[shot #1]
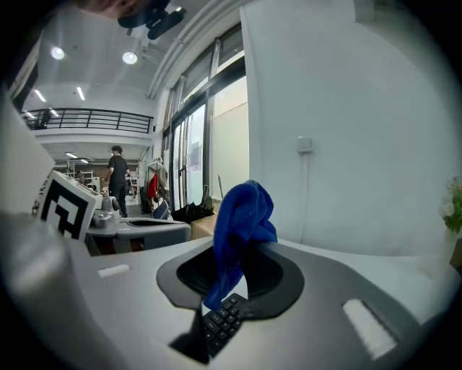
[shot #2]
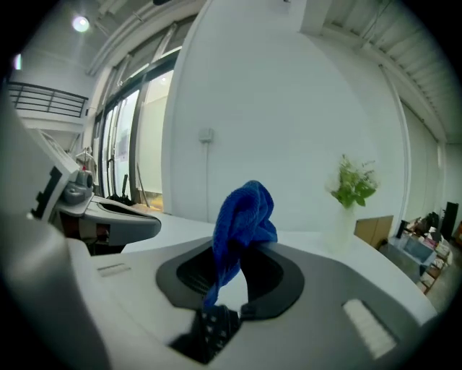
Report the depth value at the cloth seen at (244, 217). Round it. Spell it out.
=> eight centimetres
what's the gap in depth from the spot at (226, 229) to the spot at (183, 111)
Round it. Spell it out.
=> fifty-nine centimetres
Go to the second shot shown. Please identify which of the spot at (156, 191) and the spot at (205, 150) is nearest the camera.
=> the spot at (205, 150)
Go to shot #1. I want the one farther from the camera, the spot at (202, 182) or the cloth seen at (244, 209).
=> the spot at (202, 182)
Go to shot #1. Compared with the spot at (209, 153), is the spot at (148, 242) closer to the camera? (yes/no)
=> yes
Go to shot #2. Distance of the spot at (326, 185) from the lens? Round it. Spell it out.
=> twenty-seven centimetres
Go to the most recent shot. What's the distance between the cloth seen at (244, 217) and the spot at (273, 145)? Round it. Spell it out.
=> sixty centimetres
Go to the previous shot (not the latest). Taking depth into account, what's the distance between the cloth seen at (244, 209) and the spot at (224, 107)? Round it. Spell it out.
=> one hundred seventy-five centimetres
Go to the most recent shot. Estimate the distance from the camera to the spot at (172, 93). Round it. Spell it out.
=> sixty-six centimetres
